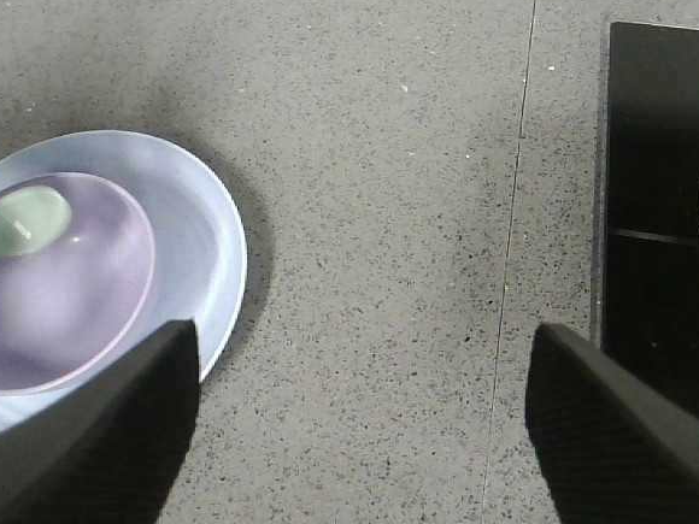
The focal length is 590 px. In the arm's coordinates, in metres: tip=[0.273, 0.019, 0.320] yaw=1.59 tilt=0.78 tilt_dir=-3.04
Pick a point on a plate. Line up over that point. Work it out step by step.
Plate: at (198, 286)
Spot straight below the gripper: (393, 438)
Error right in the image: about -0.125 m
Error up in the image: about 0.091 m
Image right, in the arm's axes = (cos(yaw), sin(yaw)) = (cos(1.59), sin(1.59)) = (-0.019, 1.000)
Image up, in the arm's axes = (-sin(yaw), cos(yaw)) = (-1.000, -0.019)
Move = error right * image right + error up * image up = -0.125 * (-0.019, 1.000) + 0.091 * (-1.000, -0.019) = (-0.089, -0.127) m
New position = tip + move = (0.273, 0.019) + (-0.089, -0.127) = (0.184, -0.108) m
Length of the move = sqrt((-0.089)^2 + (-0.127)^2) = 0.155 m
Lined up before the move (within 0.02 m)? 0.155 >= 0.02, so no
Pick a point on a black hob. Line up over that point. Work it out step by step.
Black hob: at (677, 328)
Spot straight below the gripper: (393, 438)
Error right in the image: about 0.172 m
Error up in the image: about 0.065 m
Image right, in the arm's axes = (cos(yaw), sin(yaw)) = (cos(1.59), sin(1.59)) = (-0.019, 1.000)
Image up, in the arm's axes = (-sin(yaw), cos(yaw)) = (-1.000, -0.019)
Move = error right * image right + error up * image up = 0.172 * (-0.019, 1.000) + 0.065 * (-1.000, -0.019) = (-0.068, 0.171) m
New position = tip + move = (0.273, 0.019) + (-0.068, 0.171) = (0.205, 0.190) m
Length of the move = sqrt((-0.068)^2 + 0.171^2) = 0.184 m
Lined up before the move (within 0.02 m)? 0.184 >= 0.02, so no
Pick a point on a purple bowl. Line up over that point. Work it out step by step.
Purple bowl: at (62, 301)
Spot straight below the gripper: (393, 438)
Error right in the image: about -0.213 m
Error up in the image: about 0.082 m
Image right, in the arm's axes = (cos(yaw), sin(yaw)) = (cos(1.59), sin(1.59)) = (-0.019, 1.000)
Image up, in the arm's axes = (-sin(yaw), cos(yaw)) = (-1.000, -0.019)
Move = error right * image right + error up * image up = -0.213 * (-0.019, 1.000) + 0.082 * (-1.000, -0.019) = (-0.078, -0.215) m
New position = tip + move = (0.273, 0.019) + (-0.078, -0.215) = (0.195, -0.196) m
Length of the move = sqrt((-0.078)^2 + (-0.215)^2) = 0.229 m
Lined up before the move (within 0.02 m)? 0.229 >= 0.02, so no
